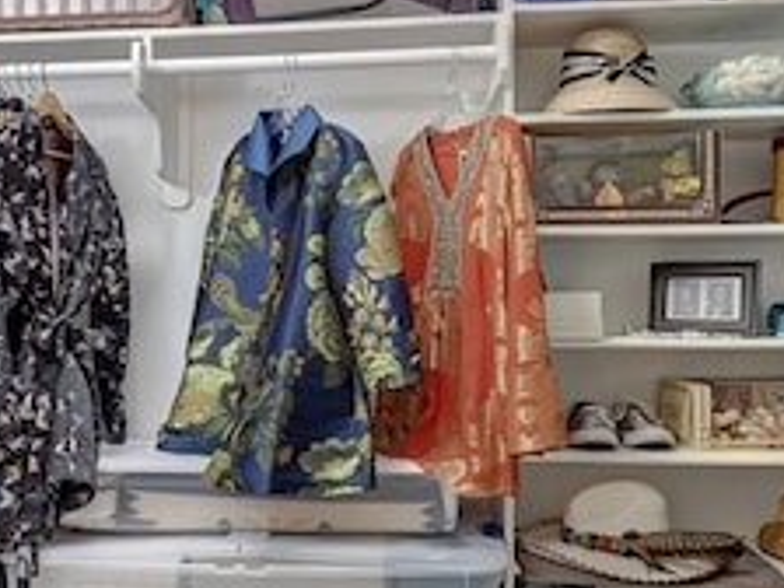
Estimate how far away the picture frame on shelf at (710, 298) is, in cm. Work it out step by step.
Opposite edges: (648, 298), (760, 298)
True size ≈ 24.0 cm
Apparent size = 760 - 648 = 112 px
Focal length ≈ 990 px
Distance from the camera = focal length * true size / apparent size = 990 * 24.0 / 112 = 212.1 cm
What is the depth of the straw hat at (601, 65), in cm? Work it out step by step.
Opposite edges: (545, 106), (673, 105)
True size ≈ 26.4 cm
Apparent size = sqrt((673 - 545)^2 + (106 - 105)^2) = 128 px
Distance from the camera = focal length * true size / apparent size = 990 * 26.4 / 128 = 204.2 cm
